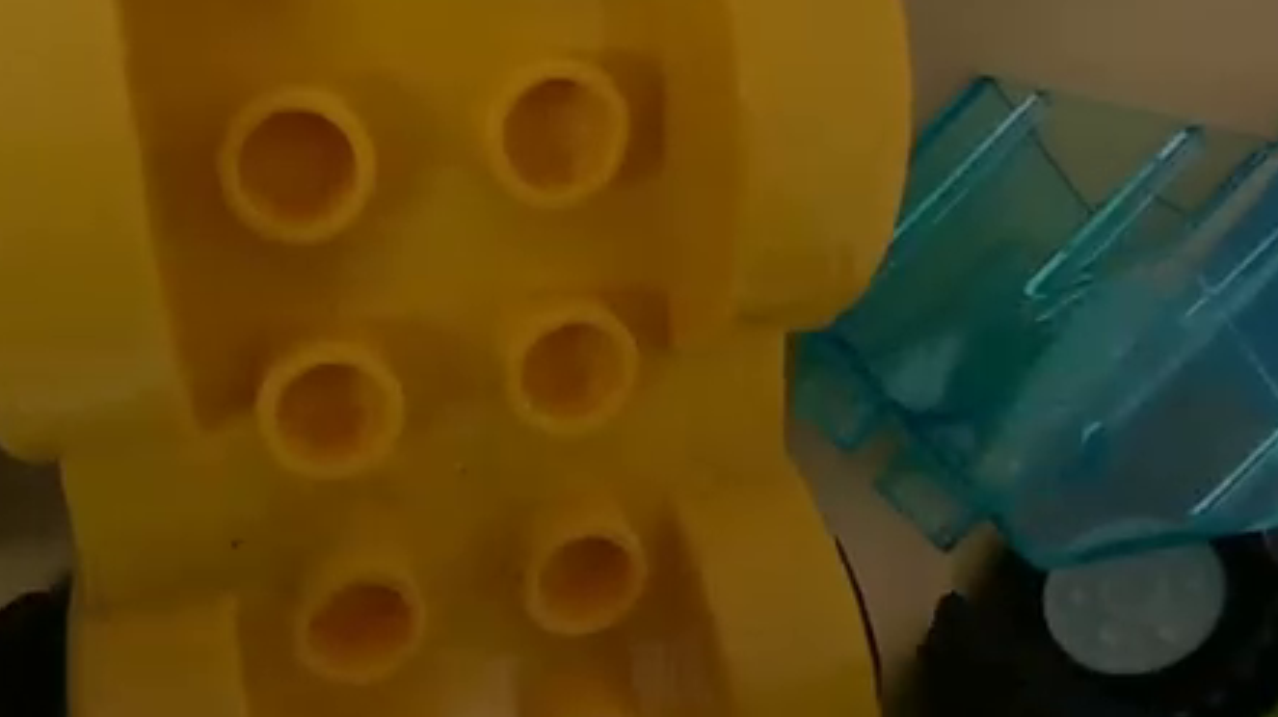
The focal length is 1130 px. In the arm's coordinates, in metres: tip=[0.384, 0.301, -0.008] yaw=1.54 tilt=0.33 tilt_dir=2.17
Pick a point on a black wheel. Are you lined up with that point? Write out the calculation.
Black wheel: pixel (1140, 611)
Spot straight below the gripper: (496, 660)
Error right in the image ≈ 0.058 m
Error up in the image ≈ 0.000 m
Image right, in the arm's axes = (cos(yaw), sin(yaw)) = (cos(1.54), sin(1.54)) = (0.031, 1.000)
Image up, in the arm's axes = (-sin(yaw), cos(yaw)) = (-1.000, 0.031)
Move = error right * image right + error up * image up = 0.058 * (0.031, 1.000) + 0.000 * (-1.000, 0.031) = (0.002, 0.058) m
New position = tip + move = (0.384, 0.301) + (0.002, 0.058) = (0.386, 0.359) m
Length of the move = sqrt(0.002^2 + 0.058^2) = 0.058 m
Lined up (within 0.02 m)? 0.058 >= 0.02, so no
